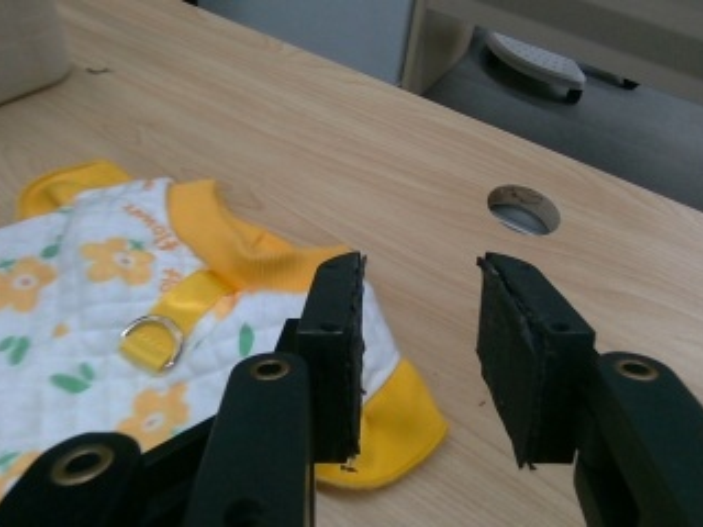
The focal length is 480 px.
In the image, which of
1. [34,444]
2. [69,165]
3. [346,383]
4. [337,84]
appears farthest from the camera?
[337,84]

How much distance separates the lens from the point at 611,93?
168.9 cm

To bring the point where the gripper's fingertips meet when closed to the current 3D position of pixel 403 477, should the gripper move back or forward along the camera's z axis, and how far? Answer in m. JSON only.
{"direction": "forward", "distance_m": 0.080}

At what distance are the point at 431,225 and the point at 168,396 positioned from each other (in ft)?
0.57

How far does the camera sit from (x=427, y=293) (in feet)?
0.84

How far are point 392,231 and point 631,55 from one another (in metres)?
1.12

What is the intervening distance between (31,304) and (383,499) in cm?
17.0

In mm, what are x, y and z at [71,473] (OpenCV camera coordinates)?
(-33, 25, 59)

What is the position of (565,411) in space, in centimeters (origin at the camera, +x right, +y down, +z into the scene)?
(3.1, 2.1, 6.6)

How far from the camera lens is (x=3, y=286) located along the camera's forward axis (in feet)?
0.71

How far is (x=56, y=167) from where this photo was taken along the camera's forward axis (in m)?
0.29

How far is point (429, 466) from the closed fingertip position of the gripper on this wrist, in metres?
0.12

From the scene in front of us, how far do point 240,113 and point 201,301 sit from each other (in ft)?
0.61

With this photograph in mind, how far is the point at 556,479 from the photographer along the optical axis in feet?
0.64

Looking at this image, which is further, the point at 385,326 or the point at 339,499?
the point at 385,326

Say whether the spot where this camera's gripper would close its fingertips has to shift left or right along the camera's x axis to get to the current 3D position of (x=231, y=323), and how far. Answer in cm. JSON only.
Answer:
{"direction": "left", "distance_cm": 6.6}

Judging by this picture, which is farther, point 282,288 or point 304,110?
point 304,110

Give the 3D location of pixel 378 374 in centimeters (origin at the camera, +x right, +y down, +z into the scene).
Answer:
(1.2, 4.7, 20.1)

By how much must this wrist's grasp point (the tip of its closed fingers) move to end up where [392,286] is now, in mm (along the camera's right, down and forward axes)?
(6, 6, 146)

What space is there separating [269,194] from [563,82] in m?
1.59

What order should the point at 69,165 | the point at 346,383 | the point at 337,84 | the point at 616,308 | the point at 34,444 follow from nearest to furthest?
the point at 346,383 → the point at 34,444 → the point at 616,308 → the point at 69,165 → the point at 337,84

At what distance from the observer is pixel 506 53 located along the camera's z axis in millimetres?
1620

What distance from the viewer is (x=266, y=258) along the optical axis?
227mm

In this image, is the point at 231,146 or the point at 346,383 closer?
the point at 346,383

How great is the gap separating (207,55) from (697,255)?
1.316 feet

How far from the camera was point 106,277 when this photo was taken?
21.4 cm

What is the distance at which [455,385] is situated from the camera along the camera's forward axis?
8.70 inches
